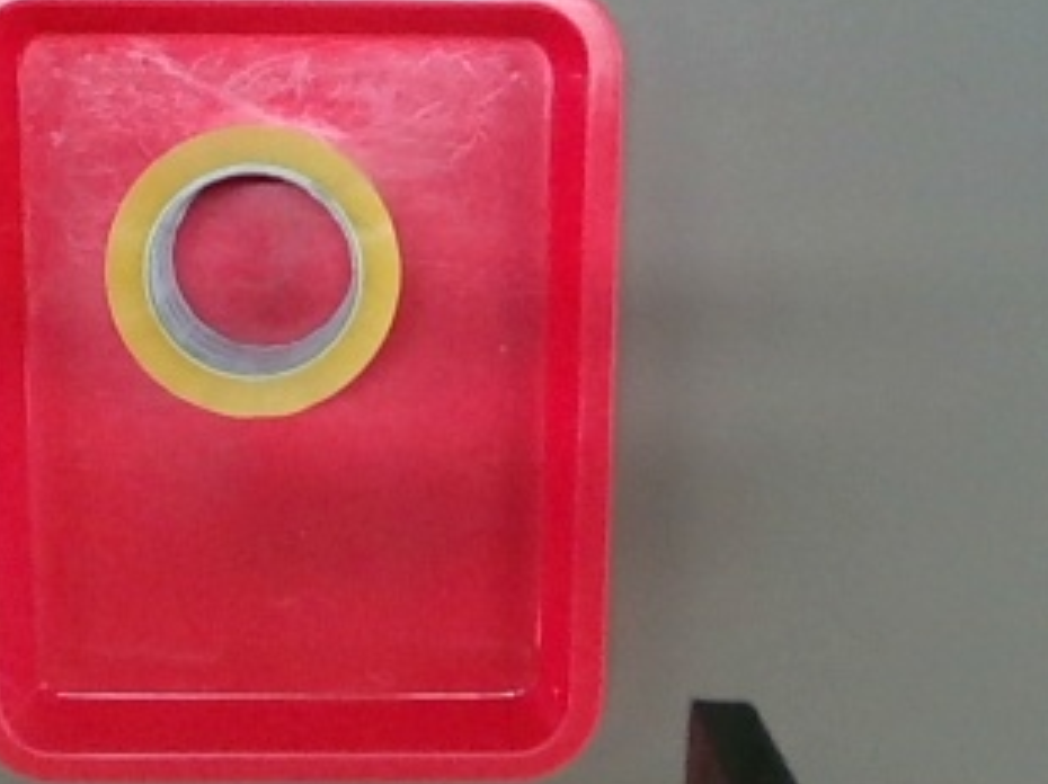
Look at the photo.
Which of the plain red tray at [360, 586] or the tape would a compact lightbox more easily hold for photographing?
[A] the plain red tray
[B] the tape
[B]
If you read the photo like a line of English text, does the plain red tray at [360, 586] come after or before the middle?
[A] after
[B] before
[B]
